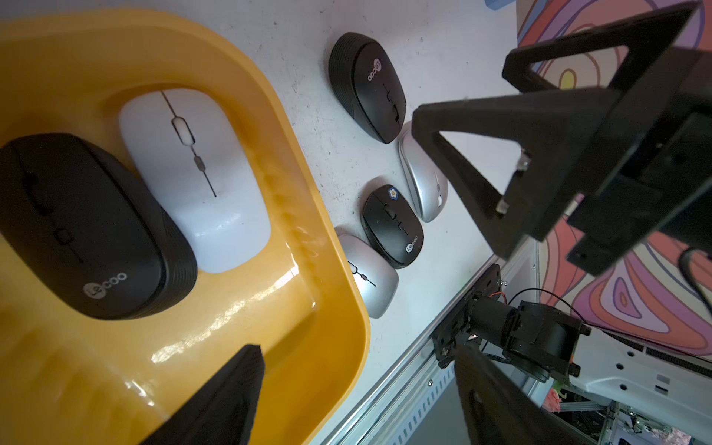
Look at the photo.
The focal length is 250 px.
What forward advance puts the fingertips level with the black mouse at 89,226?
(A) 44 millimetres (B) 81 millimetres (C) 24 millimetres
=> (A) 44 millimetres
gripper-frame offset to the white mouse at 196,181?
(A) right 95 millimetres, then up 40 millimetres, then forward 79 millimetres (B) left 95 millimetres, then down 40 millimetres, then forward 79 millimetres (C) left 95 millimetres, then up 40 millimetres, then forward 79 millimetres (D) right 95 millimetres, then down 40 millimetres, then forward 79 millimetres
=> (C) left 95 millimetres, then up 40 millimetres, then forward 79 millimetres
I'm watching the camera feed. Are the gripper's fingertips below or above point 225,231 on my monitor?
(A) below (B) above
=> (A) below
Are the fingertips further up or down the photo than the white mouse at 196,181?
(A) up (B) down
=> (B) down
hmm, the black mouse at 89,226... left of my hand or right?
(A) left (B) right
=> (A) left
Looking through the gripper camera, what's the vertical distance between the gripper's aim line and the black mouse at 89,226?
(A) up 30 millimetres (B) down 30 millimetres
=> (A) up 30 millimetres
